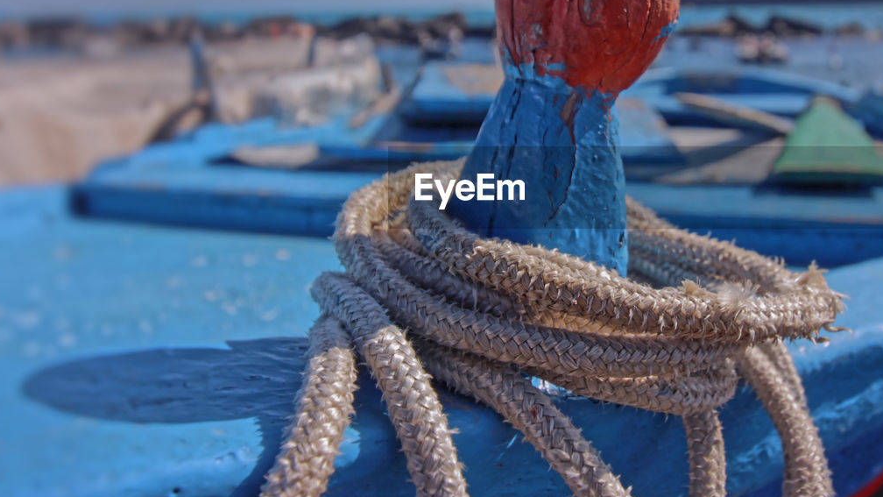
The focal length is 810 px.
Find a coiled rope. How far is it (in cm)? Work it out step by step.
Location: (555, 341)
Edge pixels: (308, 354), (797, 381)
Span in the image = sqrt((797 - 308)^2 + (381 - 354)^2) = 490 px
Physical span ≈ 24.0 cm
Distance from the camera = focal length * physical span / span in the image = 810 * 24.0 / 490 = 39.7 cm
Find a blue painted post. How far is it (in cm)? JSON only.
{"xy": [570, 69], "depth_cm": 40.4}
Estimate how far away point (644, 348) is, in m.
0.40
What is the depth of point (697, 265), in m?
0.50
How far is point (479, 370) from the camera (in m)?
0.39
